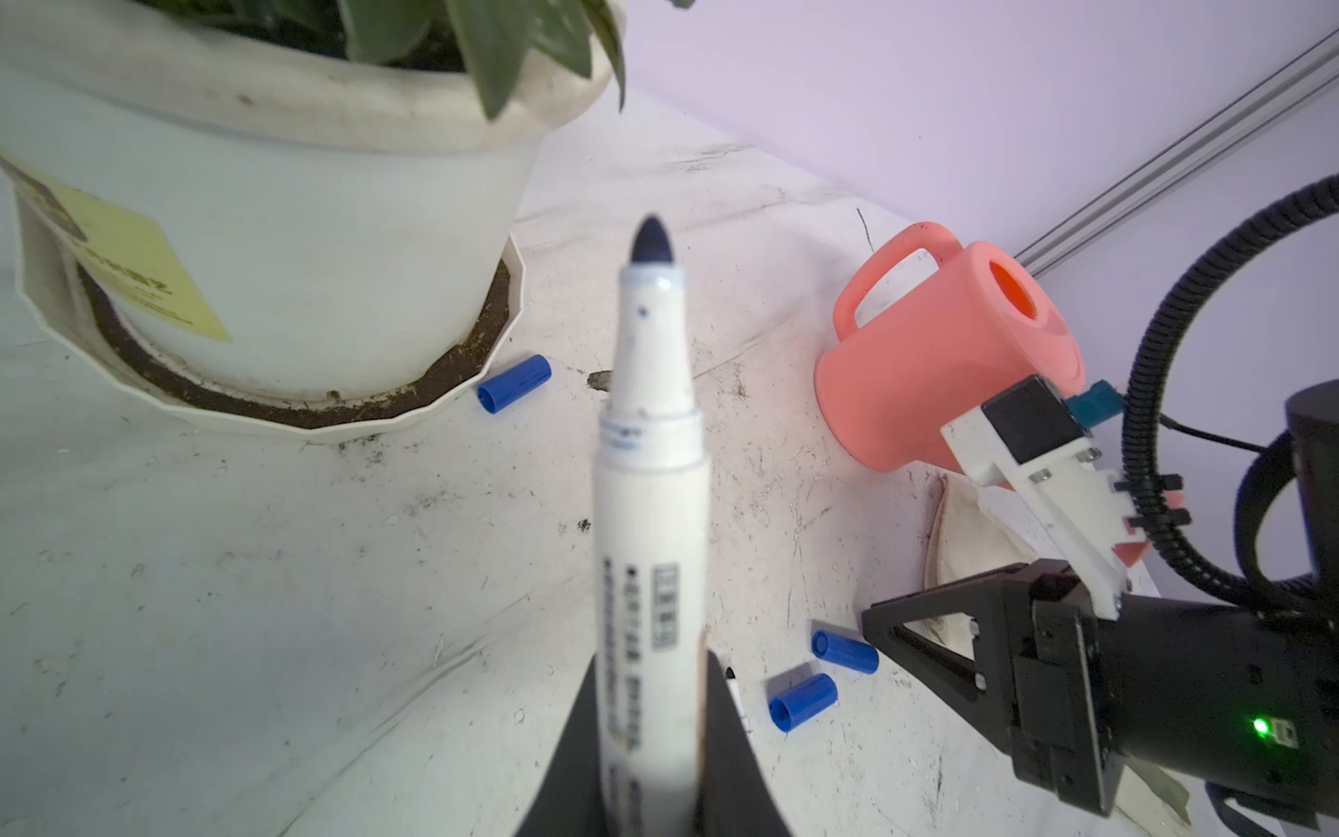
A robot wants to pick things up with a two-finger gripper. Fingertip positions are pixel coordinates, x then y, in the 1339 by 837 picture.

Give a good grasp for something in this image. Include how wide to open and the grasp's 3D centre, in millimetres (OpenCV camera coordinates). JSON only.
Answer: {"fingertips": [[785, 658], [812, 744]], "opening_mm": 36, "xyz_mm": [69, 130, 227]}

